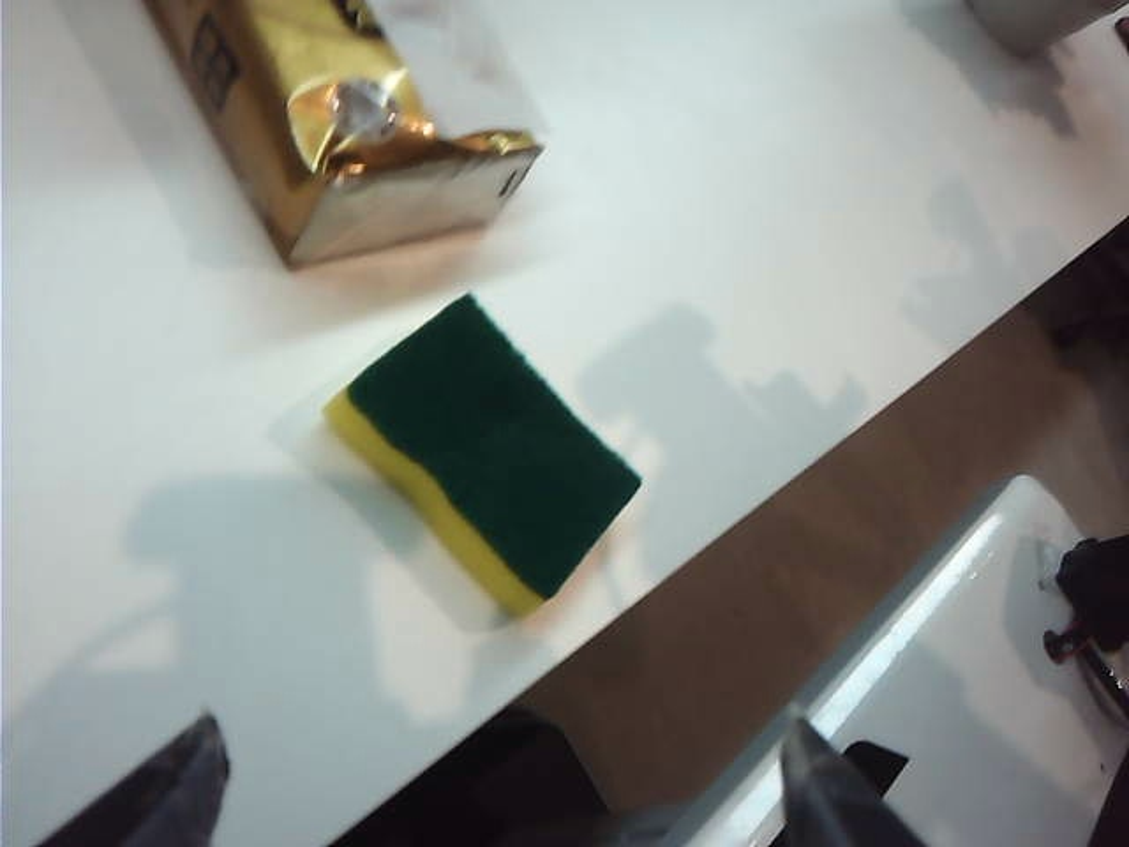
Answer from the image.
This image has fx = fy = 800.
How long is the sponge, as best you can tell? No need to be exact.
0.10 meters

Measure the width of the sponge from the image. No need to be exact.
0.07 meters

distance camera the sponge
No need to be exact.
0.28 meters

